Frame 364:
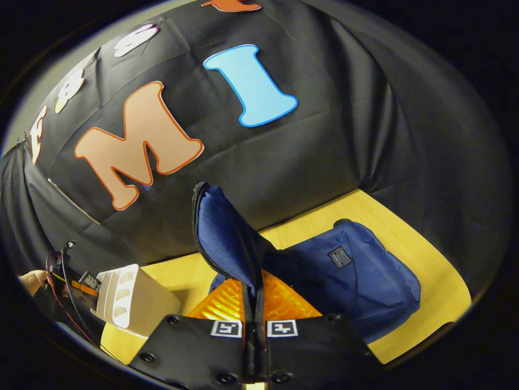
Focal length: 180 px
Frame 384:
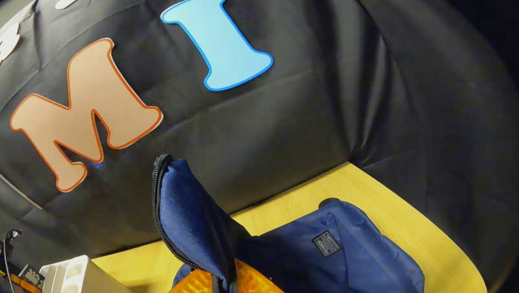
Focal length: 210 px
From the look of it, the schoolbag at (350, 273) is 8.4 inches from the camera.
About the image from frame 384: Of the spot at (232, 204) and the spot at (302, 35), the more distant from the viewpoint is the spot at (232, 204).
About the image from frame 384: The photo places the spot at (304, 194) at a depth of 20.0 inches.
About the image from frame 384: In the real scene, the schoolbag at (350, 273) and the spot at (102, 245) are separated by 27.8 inches, point to point.
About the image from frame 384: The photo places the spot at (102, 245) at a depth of 17.9 inches.
